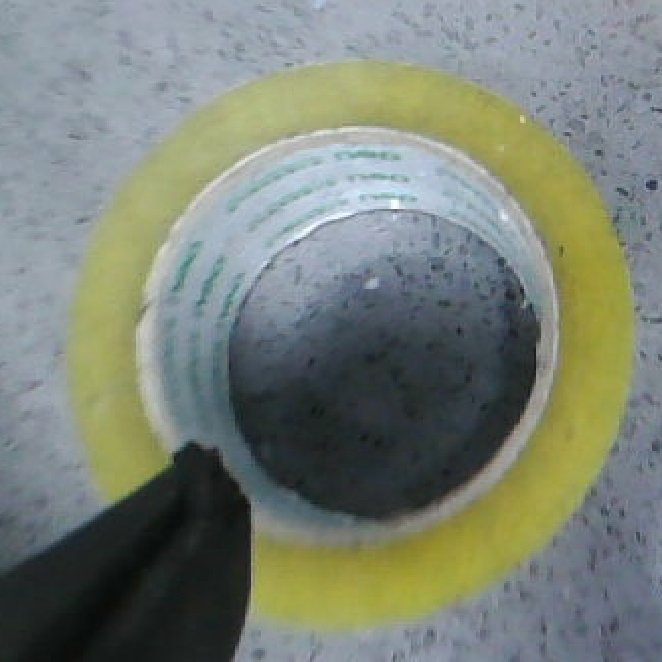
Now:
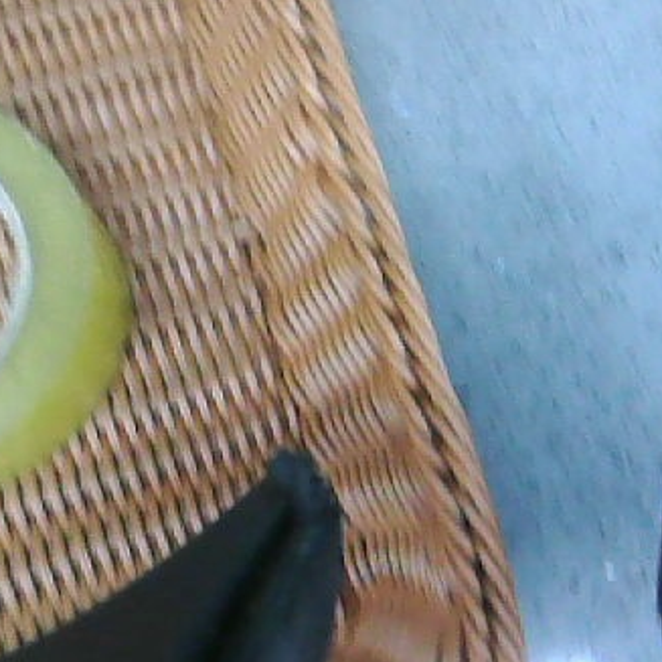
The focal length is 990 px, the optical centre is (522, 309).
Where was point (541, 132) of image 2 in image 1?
out of view
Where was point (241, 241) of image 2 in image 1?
out of view
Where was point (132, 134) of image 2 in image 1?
out of view
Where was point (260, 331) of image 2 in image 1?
out of view
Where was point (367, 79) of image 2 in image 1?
out of view
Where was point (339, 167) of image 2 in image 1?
out of view
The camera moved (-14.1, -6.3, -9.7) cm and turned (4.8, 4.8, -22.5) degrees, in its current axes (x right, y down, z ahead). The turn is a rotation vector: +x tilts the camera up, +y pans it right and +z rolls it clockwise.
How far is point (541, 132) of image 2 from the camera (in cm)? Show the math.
In image 1: out of view, so can't triangulate
Depth by eye: about 35.9 cm
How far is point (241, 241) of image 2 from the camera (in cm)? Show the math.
In image 1: out of view, so can't triangulate
Depth by eye: about 31.5 cm
